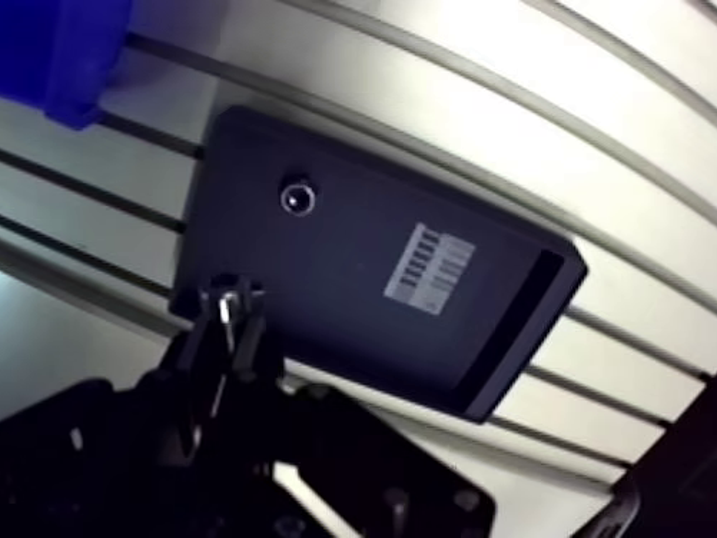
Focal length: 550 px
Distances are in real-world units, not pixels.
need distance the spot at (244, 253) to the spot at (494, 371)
Around 6.4 inches
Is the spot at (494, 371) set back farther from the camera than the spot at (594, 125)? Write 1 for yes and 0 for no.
1
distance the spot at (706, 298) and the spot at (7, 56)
Around 18.6 inches
